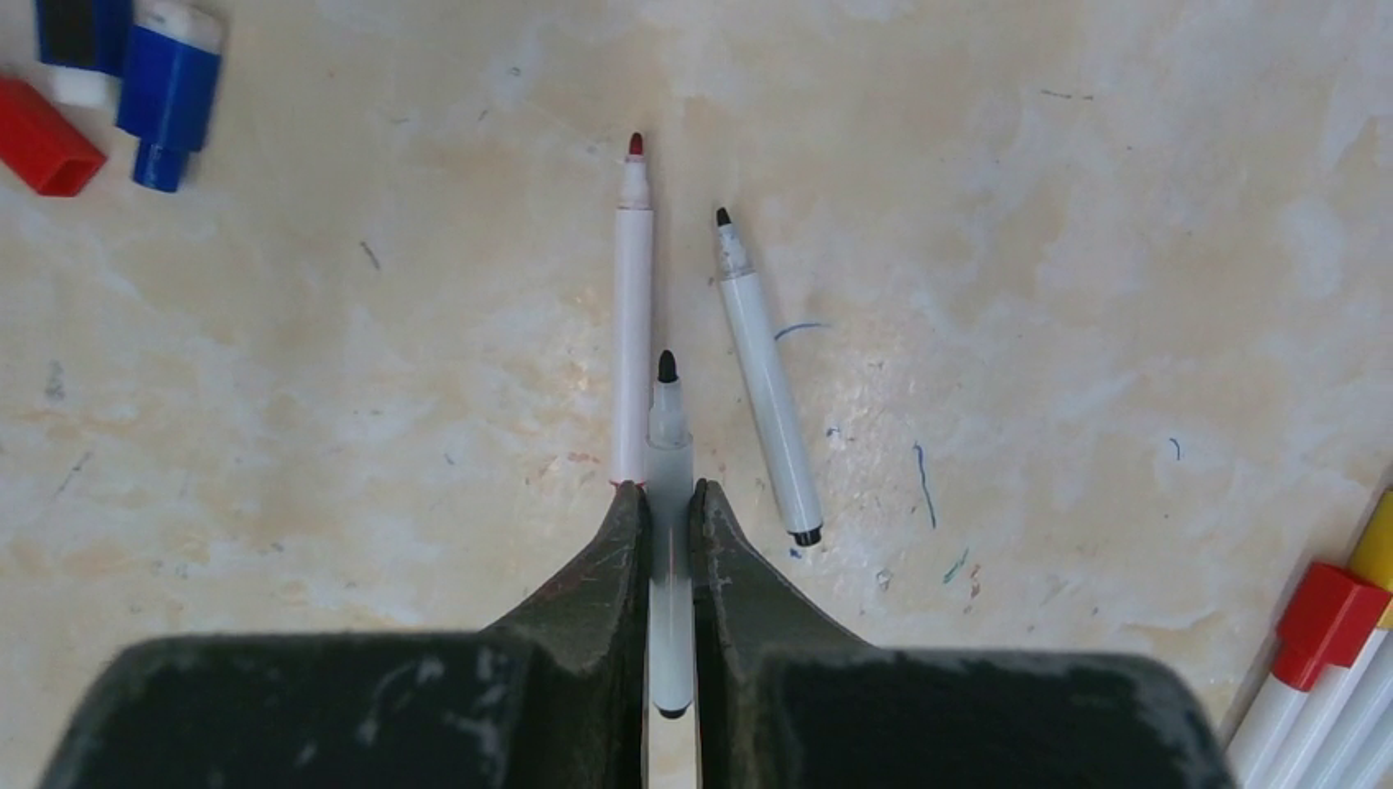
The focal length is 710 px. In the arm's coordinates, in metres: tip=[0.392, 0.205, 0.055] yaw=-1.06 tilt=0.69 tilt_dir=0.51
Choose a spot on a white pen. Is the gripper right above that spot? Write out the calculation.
White pen: pixel (766, 382)
Where the gripper would land: (680, 452)
Gap right in the picture ≈ 0.021 m
Gap up in the picture ≈ 0.019 m
Picture right, in the arm's axes = (cos(yaw), sin(yaw)) = (cos(-1.06), sin(-1.06)) = (0.489, -0.872)
Picture up, in the arm's axes = (-sin(yaw), cos(yaw)) = (0.872, 0.489)
Move = gap right × picture right + gap up × picture up = 0.021 × (0.489, -0.872) + 0.019 × (0.872, 0.489) = (0.027, -0.009) m
New position = tip + move = (0.392, 0.205) + (0.027, -0.009) = (0.419, 0.196) m
Distance to move = √(0.027² + (-0.009)²) = 0.028 m
Lined up (within 0.02 m)? 0.028 ≥ 0.02, so no
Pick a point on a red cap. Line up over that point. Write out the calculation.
Red cap: pixel (1337, 604)
Where the gripper would land: (680, 452)
Gap right in the picture ≈ 0.172 m
Gap up in the picture ≈ -0.038 m
Picture right, in the arm's axes = (cos(yaw), sin(yaw)) = (cos(-1.06), sin(-1.06)) = (0.489, -0.872)
Picture up, in the arm's axes = (-sin(yaw), cos(yaw)) = (0.872, 0.489)
Move = gap right × picture right + gap up × picture up = 0.172 × (0.489, -0.872) + (-0.038) × (0.872, 0.489) = (0.051, -0.169) m
New position = tip + move = (0.392, 0.205) + (0.051, -0.169) = (0.443, 0.036) m
Distance to move = √(0.051² + (-0.169)²) = 0.177 m
Lined up before moving (within 0.02 m)? 0.177 ≥ 0.02, so no
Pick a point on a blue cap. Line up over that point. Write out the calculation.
Blue cap: pixel (156, 173)
Where the gripper would land: (680, 452)
Gap right in the picture ≈ -0.120 m
Gap up in the picture ≈ 0.067 m
Picture right, in the arm's axes = (cos(yaw), sin(yaw)) = (cos(-1.06), sin(-1.06)) = (0.489, -0.872)
Picture up, in the arm's axes = (-sin(yaw), cos(yaw)) = (0.872, 0.489)
Move = gap right × picture right + gap up × picture up = -0.120 × (0.489, -0.872) + 0.067 × (0.872, 0.489) = (0.000, 0.137) m
New position = tip + move = (0.392, 0.205) + (0.000, 0.137) = (0.392, 0.342) m
Distance to move = √(0.000² + 0.137²) = 0.137 m
Lined up before moving (within 0.02 m)? 0.137 ≥ 0.02, so no
